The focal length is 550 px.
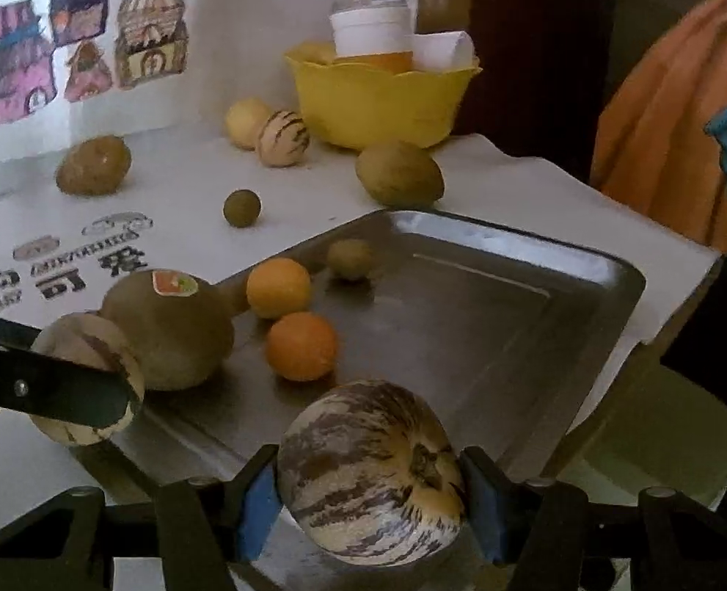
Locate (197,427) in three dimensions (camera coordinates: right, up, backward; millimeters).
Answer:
(-73, -57, -227)

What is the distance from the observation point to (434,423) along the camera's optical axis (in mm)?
132

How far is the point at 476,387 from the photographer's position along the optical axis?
253mm

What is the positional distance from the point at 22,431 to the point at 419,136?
44.9 centimetres

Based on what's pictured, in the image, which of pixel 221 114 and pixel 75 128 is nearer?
pixel 75 128

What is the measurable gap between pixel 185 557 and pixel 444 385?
19.8cm

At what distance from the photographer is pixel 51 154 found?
457mm

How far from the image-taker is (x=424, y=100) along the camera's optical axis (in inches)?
19.96

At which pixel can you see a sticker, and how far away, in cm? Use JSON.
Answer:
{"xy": [174, 283], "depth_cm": 23.4}

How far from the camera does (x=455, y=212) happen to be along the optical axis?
0.445 metres

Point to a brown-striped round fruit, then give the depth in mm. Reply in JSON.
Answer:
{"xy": [367, 475], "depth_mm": 116}

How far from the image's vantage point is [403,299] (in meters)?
0.322

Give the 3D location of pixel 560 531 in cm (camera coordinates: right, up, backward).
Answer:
(3.0, -3.6, -7.5)

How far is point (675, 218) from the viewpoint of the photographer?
2.240 feet

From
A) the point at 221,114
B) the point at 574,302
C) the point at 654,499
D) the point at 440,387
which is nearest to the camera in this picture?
the point at 654,499

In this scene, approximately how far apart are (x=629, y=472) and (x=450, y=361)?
0.411 meters

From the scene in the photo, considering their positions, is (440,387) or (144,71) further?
(144,71)

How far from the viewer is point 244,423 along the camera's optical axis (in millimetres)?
230

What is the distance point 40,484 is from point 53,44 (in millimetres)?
409
